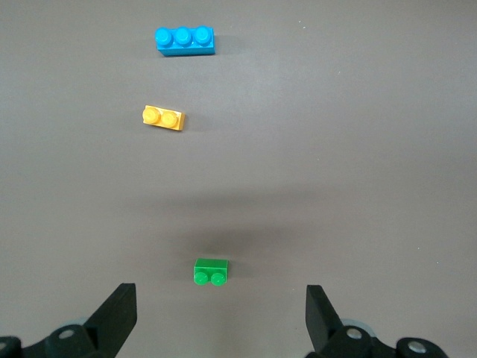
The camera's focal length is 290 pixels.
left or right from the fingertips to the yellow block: left
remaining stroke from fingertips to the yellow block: 32.8 centimeters
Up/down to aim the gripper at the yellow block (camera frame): up
